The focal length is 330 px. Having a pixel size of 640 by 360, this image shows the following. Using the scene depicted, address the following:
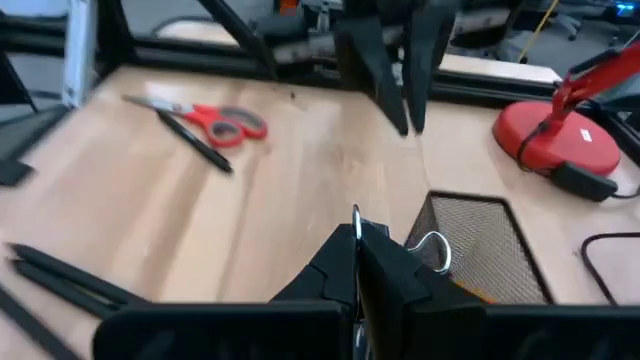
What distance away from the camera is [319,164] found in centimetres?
34.7

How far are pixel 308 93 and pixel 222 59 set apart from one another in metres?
0.131

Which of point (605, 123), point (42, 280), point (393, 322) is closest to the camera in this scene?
point (393, 322)

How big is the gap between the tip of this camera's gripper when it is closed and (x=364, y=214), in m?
0.200

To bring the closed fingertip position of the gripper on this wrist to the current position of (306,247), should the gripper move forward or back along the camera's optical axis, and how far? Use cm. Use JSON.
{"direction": "forward", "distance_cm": 16.5}

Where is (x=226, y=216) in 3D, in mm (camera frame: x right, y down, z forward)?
(-85, 32, 288)

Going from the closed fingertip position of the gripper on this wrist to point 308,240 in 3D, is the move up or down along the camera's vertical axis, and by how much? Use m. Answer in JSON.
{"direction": "down", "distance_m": 0.034}

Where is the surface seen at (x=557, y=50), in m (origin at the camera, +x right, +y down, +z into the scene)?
(1.993, -1.095, 2.699)

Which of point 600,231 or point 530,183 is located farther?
point 530,183

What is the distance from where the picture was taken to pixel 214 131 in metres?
0.359

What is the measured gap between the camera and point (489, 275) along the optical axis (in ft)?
0.901

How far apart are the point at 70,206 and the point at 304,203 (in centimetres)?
20.4

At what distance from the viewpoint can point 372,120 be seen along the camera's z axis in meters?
0.413

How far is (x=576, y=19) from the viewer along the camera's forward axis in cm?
294.1

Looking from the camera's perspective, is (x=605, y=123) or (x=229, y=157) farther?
(x=605, y=123)

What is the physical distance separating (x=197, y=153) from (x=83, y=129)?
0.129 metres

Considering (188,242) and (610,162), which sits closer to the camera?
(188,242)

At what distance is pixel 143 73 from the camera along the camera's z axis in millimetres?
432

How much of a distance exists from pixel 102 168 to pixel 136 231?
0.090m

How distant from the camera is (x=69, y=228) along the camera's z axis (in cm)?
26.3

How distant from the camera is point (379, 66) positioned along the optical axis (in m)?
0.213

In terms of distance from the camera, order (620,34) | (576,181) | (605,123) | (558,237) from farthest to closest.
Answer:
(620,34)
(605,123)
(576,181)
(558,237)

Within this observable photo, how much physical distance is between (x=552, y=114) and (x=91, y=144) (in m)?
0.517

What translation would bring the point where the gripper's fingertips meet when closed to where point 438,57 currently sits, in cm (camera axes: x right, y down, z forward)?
(7.2, -10.5, 11.7)

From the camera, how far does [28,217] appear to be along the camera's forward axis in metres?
0.266

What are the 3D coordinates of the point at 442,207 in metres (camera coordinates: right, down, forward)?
(0.121, 0.027, 0.323)

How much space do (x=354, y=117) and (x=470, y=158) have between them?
14.8cm
